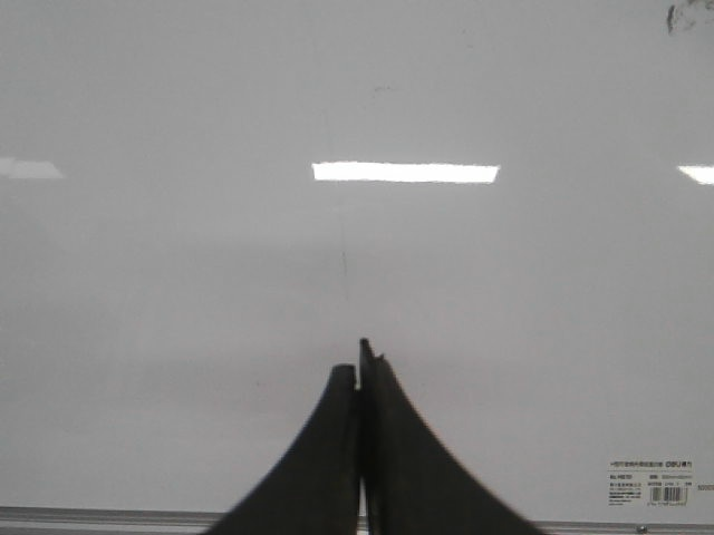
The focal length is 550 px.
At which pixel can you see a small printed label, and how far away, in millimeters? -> (x=649, y=483), 326 mm
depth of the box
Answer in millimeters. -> Not in view.
